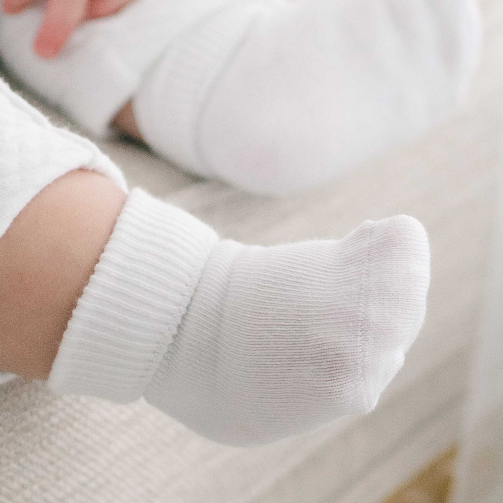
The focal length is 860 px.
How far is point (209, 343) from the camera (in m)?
0.234
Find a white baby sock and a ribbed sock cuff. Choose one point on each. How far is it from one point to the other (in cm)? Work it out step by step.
White baby sock: at (245, 322), depth: about 23.0 cm
Ribbed sock cuff: at (132, 302), depth: about 22.5 cm
Gap across the image: about 3.0 cm
Depth gap = 23.0 - 22.5 = 0.5 cm
Distance = sqrt(gap across the image^2 + depth gap^2) = sqrt(3.0^2 + 0.5^2) = 3.0 cm
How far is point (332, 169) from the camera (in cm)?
31.6
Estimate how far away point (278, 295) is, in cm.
22.8
